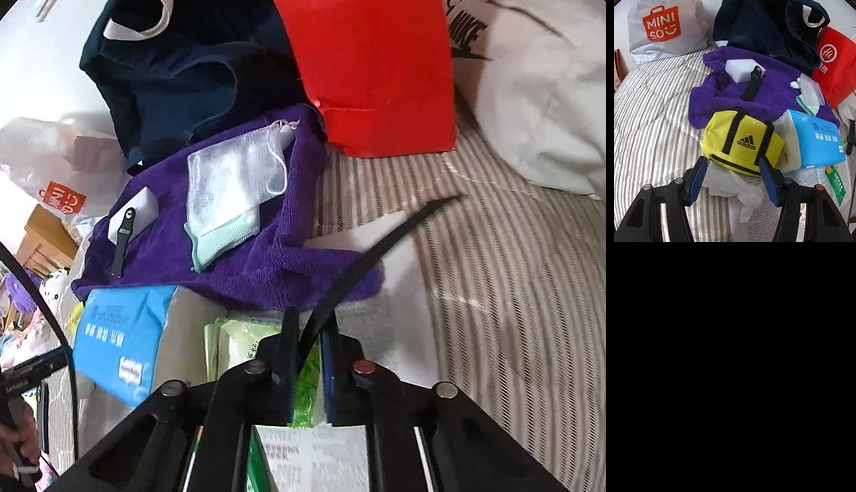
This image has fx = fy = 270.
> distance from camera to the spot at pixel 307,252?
152mm
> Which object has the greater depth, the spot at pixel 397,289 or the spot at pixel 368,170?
The spot at pixel 368,170
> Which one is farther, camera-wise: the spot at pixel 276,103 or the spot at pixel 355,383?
The spot at pixel 276,103
